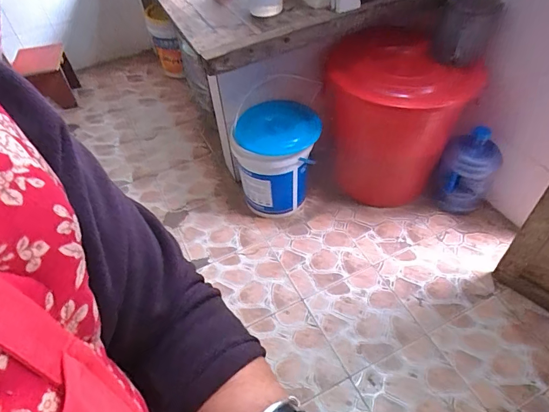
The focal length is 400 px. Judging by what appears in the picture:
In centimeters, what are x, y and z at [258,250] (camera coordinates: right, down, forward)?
(-6.4, 17.2, 154.1)

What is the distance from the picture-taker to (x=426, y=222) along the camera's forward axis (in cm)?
157.6

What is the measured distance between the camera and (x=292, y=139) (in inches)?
54.46

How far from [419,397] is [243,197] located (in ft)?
3.084

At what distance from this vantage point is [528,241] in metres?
1.205

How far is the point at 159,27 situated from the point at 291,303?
173.1cm

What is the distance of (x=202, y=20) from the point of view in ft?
4.040

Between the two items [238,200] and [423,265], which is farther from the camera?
[238,200]

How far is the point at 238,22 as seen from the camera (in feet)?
3.891

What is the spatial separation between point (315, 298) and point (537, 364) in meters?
0.687

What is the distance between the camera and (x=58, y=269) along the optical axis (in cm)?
16.7

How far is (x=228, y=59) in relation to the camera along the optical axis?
1.109 metres

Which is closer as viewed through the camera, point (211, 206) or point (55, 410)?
point (55, 410)

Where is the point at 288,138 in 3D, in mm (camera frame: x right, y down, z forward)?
(48, -234, 1385)

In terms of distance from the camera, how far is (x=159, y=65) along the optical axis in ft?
7.605

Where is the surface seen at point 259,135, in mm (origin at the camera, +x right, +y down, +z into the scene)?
(-57, -260, 1472)

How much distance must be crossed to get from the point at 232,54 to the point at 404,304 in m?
0.970

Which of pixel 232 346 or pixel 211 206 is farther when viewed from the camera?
pixel 211 206

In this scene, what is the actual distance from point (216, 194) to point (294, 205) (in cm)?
35.0

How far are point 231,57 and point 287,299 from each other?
818mm

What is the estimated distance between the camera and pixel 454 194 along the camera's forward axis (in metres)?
1.586

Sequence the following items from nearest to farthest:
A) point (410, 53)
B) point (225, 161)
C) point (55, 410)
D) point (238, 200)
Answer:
point (55, 410) < point (410, 53) < point (238, 200) < point (225, 161)

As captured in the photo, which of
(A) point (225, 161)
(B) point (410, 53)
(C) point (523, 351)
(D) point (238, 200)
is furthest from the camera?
(A) point (225, 161)
